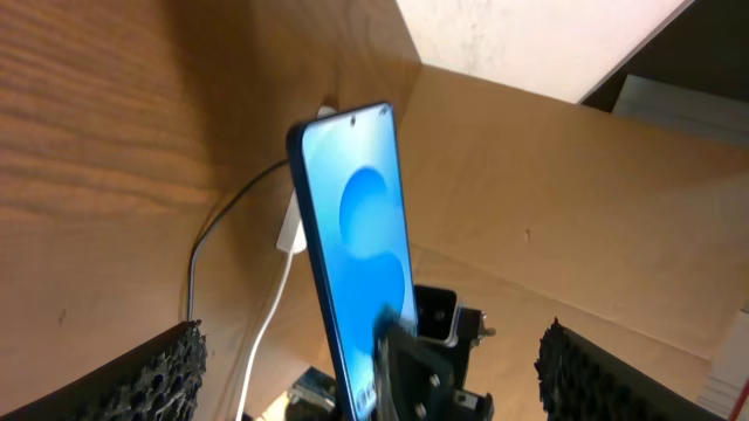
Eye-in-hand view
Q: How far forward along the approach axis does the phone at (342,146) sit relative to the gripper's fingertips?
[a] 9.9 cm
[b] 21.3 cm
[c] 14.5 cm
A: [a]
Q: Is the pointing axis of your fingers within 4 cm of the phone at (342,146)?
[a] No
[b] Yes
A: [b]
